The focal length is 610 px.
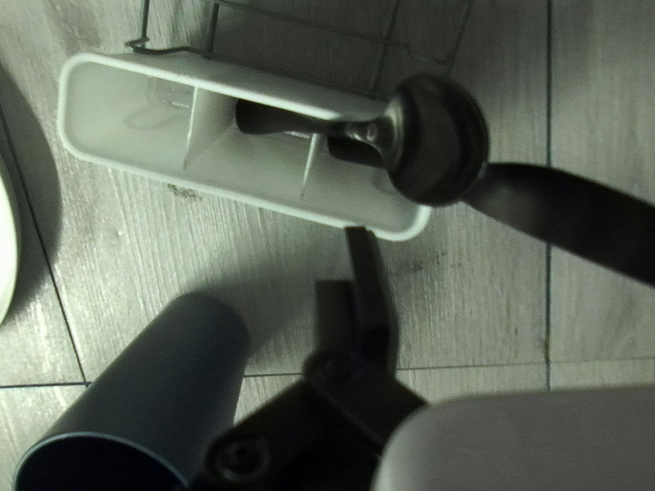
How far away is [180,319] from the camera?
0.341 m

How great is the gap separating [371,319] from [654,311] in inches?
11.61

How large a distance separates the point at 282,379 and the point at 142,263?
0.379ft

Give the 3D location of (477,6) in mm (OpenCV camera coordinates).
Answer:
(72, -115, 302)

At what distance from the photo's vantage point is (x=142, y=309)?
1.274 ft

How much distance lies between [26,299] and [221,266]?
137 mm

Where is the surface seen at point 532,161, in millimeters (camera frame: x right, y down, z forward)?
(106, -43, 328)

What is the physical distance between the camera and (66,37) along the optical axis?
0.328m

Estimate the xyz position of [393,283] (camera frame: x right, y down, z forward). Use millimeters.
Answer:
(38, 22, 363)

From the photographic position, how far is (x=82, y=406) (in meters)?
0.256

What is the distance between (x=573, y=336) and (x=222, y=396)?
205 millimetres

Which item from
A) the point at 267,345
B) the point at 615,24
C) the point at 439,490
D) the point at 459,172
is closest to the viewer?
the point at 439,490

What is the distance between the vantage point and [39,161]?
1.170ft

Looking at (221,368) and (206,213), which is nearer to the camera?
(221,368)

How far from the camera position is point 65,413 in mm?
257

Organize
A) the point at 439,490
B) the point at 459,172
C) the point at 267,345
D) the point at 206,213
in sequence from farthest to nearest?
the point at 267,345 > the point at 206,213 > the point at 459,172 > the point at 439,490

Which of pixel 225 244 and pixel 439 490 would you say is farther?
pixel 225 244

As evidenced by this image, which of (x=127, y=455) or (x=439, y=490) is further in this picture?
(x=127, y=455)

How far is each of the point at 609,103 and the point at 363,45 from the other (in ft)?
0.410

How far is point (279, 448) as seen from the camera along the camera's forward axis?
9.9 centimetres

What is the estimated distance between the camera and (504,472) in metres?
0.074

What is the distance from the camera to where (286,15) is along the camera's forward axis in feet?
1.021
